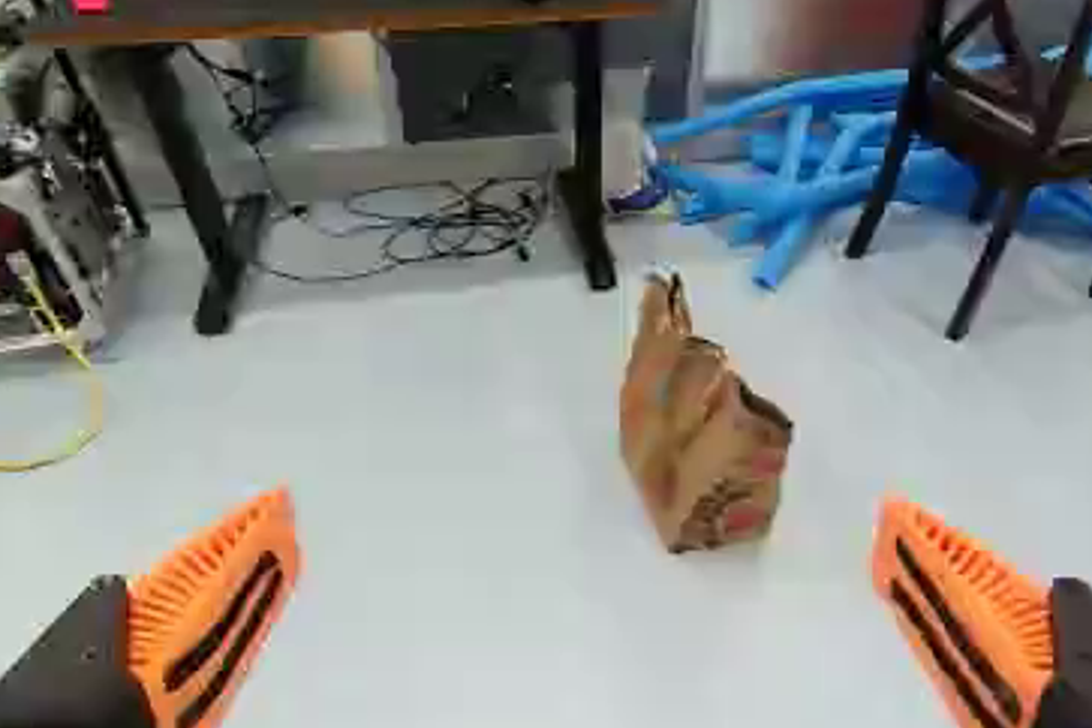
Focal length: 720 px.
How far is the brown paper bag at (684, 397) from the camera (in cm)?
118.1
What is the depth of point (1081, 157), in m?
1.377
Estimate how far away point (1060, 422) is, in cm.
140.7
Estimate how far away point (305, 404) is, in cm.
142.0
